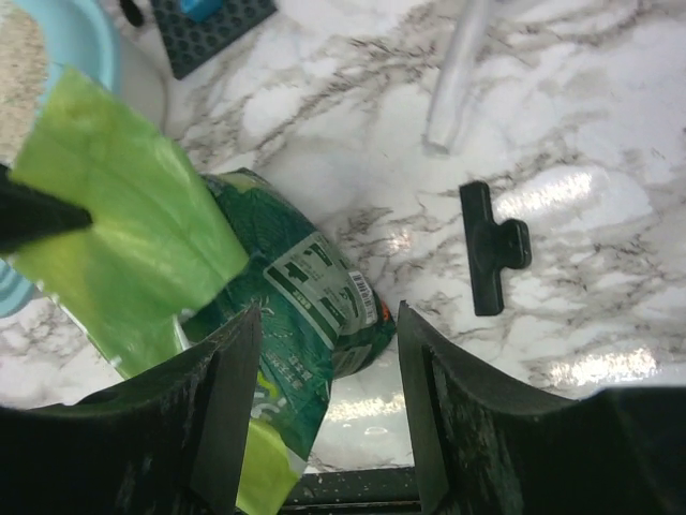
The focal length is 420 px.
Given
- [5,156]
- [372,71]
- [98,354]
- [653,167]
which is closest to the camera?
[653,167]

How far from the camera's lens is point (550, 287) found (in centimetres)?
30.4

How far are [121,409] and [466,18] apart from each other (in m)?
0.329

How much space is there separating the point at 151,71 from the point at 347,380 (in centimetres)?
35.2

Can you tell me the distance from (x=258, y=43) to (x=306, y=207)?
6.62 inches

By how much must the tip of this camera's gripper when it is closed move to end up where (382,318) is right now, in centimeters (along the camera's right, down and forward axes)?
(3.4, 2.5, 17.6)

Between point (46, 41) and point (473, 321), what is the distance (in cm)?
40.5

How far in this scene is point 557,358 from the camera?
0.990 feet

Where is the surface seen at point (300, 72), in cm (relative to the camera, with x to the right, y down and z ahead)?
(-4.1, -17.1, 38.2)

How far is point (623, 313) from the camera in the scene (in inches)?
11.27

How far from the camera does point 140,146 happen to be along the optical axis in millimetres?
216

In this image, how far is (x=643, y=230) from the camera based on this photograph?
0.925 ft

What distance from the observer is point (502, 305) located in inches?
12.21

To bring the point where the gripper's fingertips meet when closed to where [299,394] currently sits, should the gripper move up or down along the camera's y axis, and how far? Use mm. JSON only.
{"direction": "down", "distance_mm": 53}

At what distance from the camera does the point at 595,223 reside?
293mm

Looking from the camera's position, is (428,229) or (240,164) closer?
(428,229)

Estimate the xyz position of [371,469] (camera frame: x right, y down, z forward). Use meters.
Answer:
(0.022, 0.178, 0.356)

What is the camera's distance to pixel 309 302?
10.02 inches

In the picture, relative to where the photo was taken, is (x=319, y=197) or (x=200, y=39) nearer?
(x=319, y=197)

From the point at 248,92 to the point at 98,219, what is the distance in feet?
0.737

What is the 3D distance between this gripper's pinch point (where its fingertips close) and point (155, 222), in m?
0.133

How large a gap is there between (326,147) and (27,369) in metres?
0.481

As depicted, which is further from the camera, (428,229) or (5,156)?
(5,156)

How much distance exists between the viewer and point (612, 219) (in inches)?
11.38

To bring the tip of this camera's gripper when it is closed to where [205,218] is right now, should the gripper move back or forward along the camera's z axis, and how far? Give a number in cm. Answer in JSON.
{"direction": "forward", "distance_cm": 7.5}

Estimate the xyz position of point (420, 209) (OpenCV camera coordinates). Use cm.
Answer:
(6.0, -4.0, 34.0)

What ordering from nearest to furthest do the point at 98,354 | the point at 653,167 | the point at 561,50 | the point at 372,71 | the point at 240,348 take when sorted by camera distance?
1. the point at 240,348
2. the point at 653,167
3. the point at 561,50
4. the point at 372,71
5. the point at 98,354
